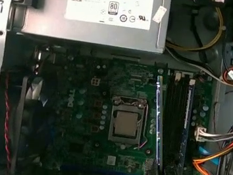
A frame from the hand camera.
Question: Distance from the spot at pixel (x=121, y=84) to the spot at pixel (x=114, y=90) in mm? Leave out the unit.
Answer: 14

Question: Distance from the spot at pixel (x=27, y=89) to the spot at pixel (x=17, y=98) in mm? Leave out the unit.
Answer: 12

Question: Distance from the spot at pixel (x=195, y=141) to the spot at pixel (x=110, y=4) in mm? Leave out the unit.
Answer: 230

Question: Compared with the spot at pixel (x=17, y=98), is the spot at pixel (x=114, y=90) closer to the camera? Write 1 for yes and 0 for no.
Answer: 0

